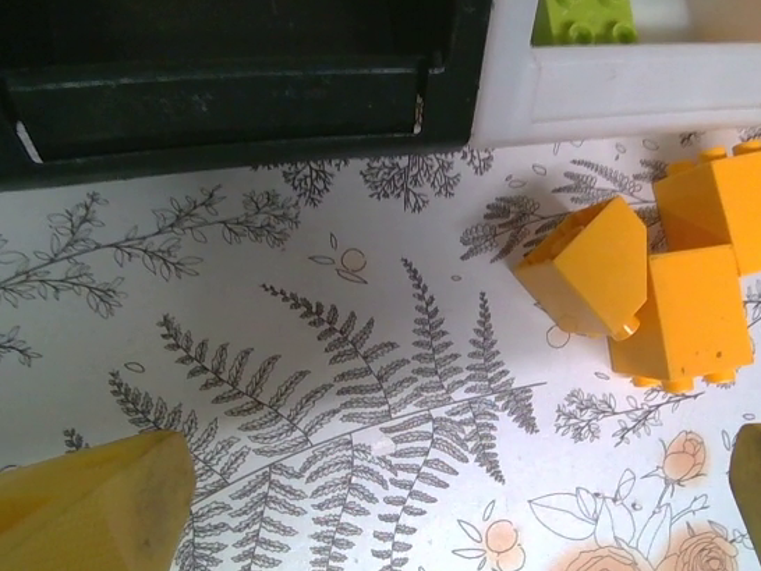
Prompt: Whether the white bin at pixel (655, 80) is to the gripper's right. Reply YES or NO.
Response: YES

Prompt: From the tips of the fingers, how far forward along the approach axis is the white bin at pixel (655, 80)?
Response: 4 in more.

